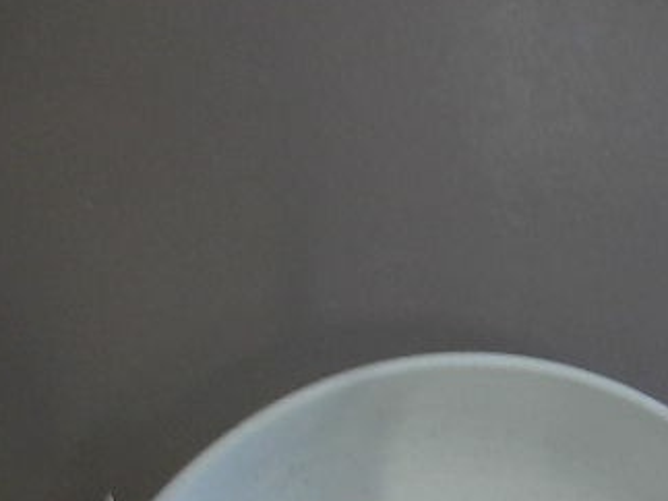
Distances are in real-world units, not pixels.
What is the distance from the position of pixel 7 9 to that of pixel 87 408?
4.26 inches

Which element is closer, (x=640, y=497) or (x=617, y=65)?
(x=640, y=497)

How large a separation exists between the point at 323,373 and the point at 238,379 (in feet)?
0.071

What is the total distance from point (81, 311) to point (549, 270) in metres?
0.123

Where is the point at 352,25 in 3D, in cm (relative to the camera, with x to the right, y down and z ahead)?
(0.5, -6.2, 27.3)

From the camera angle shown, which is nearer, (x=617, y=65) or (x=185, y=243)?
(x=185, y=243)

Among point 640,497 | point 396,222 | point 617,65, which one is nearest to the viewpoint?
point 640,497

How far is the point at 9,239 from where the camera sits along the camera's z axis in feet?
0.807

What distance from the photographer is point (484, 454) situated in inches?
9.28

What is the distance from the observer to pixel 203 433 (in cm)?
23.7

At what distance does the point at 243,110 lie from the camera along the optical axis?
263mm

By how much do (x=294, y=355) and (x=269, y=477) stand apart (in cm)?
3.6

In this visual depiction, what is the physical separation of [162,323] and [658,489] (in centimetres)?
13.2

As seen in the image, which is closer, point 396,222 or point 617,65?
point 396,222

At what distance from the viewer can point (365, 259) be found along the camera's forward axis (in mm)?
255

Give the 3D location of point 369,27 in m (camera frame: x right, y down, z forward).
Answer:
(0.010, -0.062, 0.274)

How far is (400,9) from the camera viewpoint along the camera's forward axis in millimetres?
276

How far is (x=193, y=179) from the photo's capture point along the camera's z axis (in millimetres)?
256

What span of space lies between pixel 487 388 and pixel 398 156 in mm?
70

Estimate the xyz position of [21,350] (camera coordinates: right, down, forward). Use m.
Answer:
(-0.077, 0.025, 0.239)

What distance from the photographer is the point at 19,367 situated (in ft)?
0.779

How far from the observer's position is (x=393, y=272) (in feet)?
0.836

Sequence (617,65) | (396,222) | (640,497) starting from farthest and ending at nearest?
(617,65) > (396,222) > (640,497)
